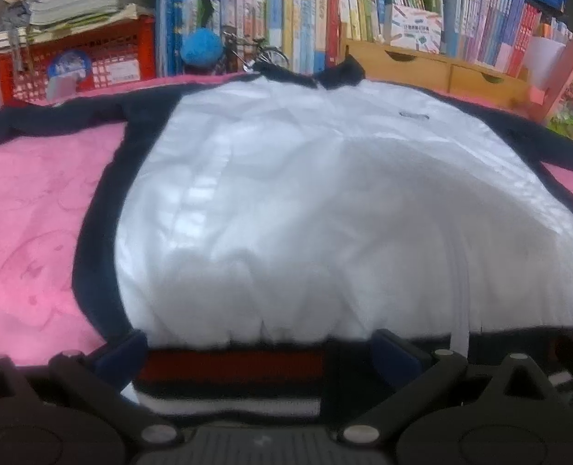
What's farther from the viewpoint: the point at (264, 39) or the point at (286, 354)? the point at (264, 39)
quick q: the point at (385, 302) under 61 mm from the cam? Yes or no? no
is the point at (534, 217) closer than 150 mm to the camera
Yes or no? no
Compared with the point at (164, 290), is the point at (470, 46) closer to the camera? Yes or no? no
